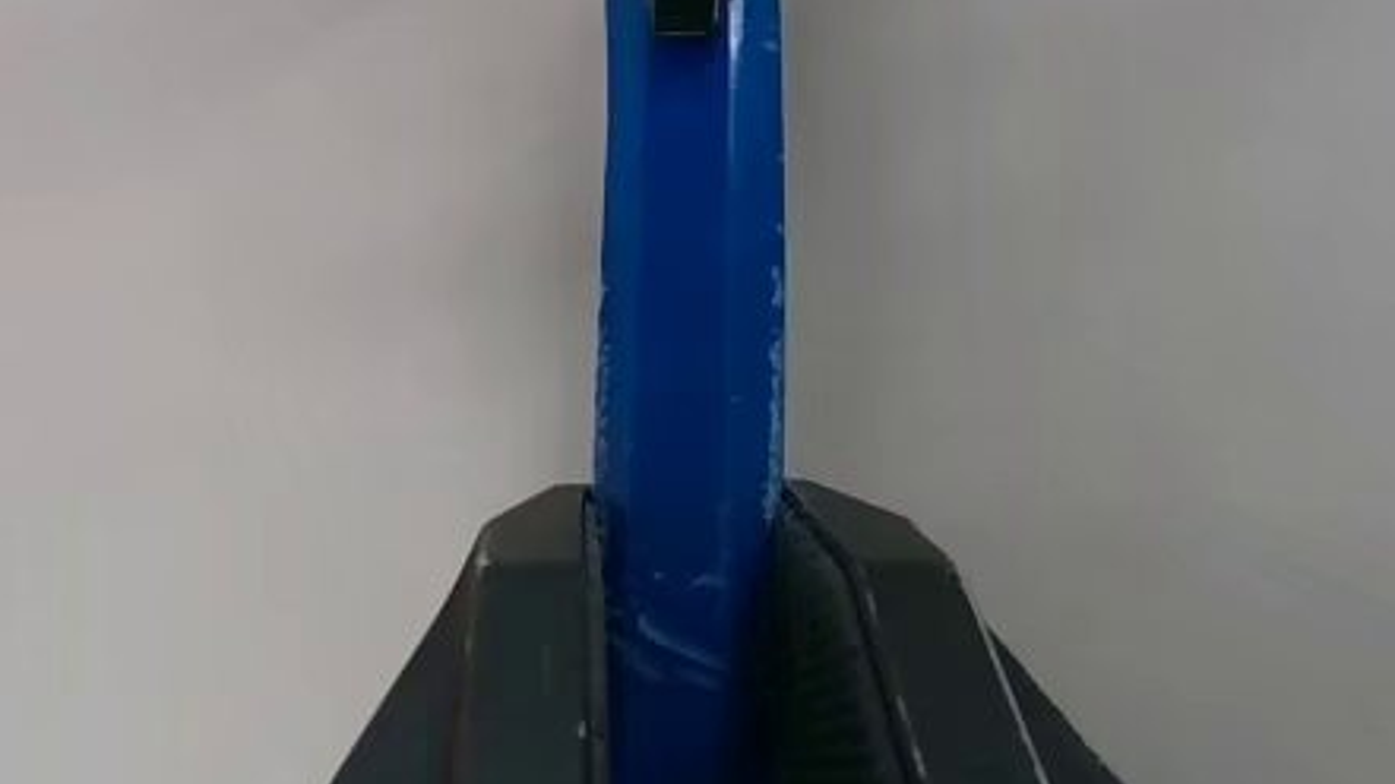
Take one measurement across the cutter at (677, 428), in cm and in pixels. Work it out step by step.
Actual span ≈ 1.4 cm
Opposite edges: (596, 428), (782, 428)
Apparent span = 782 − 596 = 186 px
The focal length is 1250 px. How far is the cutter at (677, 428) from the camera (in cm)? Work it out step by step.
Depth = focal length × actual span ÷ apparent span = 1250 × 1.4 ÷ 186 = 9.4 cm
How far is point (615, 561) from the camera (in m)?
0.091
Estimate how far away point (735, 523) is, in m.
0.091
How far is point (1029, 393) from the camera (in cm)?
8.6
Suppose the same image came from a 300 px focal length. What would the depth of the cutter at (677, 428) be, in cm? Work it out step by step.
Depth = focal length × actual span ÷ apparent span = 300 × 1.4 ÷ 186 = 2.3 cm
